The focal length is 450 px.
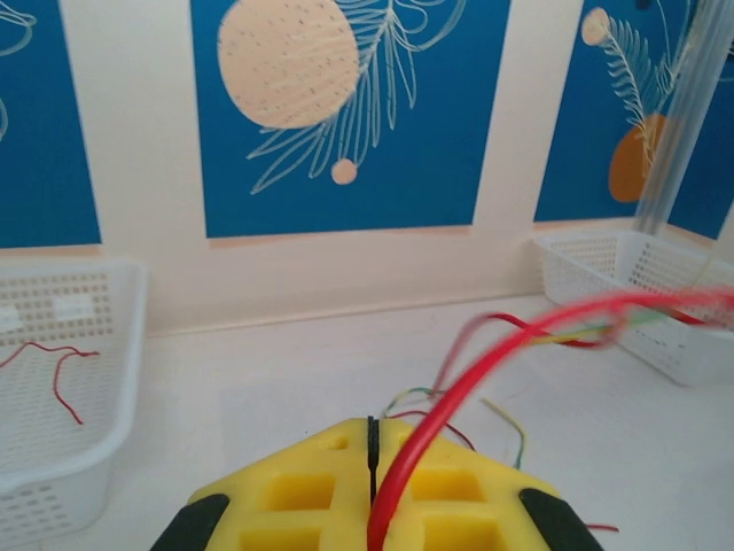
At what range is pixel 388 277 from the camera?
728 mm

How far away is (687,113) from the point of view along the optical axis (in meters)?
0.78

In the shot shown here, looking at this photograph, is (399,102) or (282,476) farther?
(399,102)

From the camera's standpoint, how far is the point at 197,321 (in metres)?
0.64

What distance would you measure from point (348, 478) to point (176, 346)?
0.58m

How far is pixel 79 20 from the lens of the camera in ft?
1.52

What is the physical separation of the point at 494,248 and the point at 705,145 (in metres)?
0.41

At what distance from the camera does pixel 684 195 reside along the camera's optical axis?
2.686 ft

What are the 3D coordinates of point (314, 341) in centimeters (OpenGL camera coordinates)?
(-7.3, -9.2, -62.2)

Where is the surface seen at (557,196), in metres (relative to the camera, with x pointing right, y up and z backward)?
(0.332, 0.136, -0.783)

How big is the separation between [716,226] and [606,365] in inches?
14.80

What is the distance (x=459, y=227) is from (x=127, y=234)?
484mm

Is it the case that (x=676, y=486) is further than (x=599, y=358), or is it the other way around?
(x=599, y=358)

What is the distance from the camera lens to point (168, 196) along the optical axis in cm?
56.2

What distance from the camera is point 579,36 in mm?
671

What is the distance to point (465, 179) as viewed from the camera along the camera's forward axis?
2.308ft

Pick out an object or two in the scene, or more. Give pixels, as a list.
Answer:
- thin bright red cable (459, 390)

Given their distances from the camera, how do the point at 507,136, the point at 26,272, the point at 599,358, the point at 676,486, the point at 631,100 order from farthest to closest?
the point at 631,100 → the point at 507,136 → the point at 599,358 → the point at 26,272 → the point at 676,486
